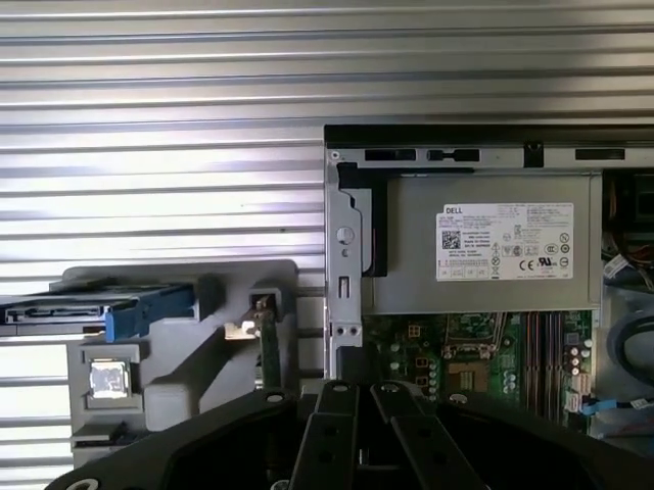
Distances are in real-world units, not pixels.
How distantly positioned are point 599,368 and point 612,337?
0.032 metres

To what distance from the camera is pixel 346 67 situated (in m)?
0.370

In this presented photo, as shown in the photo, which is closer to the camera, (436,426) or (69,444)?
(436,426)

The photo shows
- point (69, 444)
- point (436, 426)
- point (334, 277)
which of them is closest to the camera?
point (436, 426)

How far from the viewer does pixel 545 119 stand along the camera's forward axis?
373mm

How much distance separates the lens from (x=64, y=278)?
1.222 ft

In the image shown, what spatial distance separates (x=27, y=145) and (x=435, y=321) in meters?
0.413

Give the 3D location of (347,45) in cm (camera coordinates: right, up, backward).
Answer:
(1.9, 18.8, -36.9)

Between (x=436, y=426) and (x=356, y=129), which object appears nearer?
(x=436, y=426)

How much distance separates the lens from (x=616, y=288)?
37.2 cm

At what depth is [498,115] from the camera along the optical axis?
0.373m

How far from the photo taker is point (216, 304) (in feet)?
1.230

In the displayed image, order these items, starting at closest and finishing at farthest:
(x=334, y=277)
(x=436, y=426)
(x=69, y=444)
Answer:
(x=436, y=426)
(x=334, y=277)
(x=69, y=444)

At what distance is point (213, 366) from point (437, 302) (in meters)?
0.188

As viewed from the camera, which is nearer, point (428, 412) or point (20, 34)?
point (428, 412)

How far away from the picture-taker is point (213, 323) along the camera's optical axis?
0.374m

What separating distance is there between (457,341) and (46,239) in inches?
15.58

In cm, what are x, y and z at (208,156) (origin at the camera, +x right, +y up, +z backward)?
(-11.0, 8.7, -37.4)

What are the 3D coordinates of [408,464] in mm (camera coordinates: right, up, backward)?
(17, -46, -85)

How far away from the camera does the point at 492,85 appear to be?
0.371m

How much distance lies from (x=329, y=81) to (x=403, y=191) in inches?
7.78

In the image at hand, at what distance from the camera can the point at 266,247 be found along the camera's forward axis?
37.8cm

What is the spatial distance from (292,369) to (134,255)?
184mm
